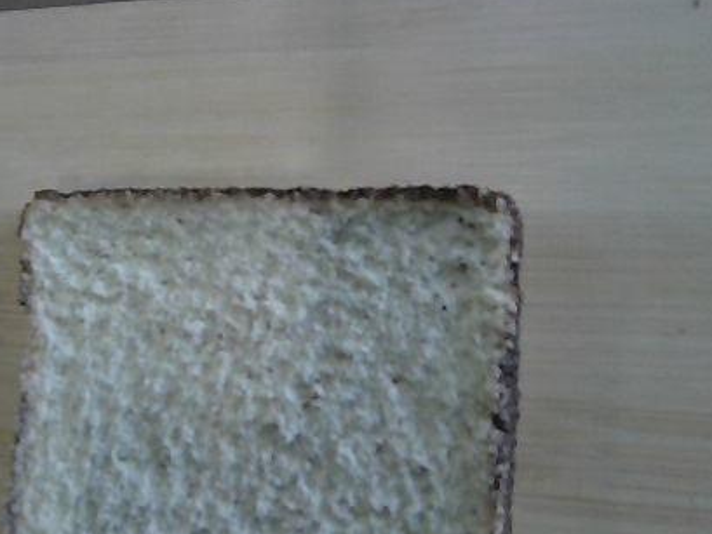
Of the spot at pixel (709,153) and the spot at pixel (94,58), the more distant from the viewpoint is the spot at pixel (94,58).
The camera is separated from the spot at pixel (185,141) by 189 millimetres.
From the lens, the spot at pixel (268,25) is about 191 millimetres away.
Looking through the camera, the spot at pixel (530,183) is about 174 millimetres away.
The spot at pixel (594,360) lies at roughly 167 millimetres from the camera.
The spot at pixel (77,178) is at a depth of 192 millimetres.
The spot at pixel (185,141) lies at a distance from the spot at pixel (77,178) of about 29 millimetres.
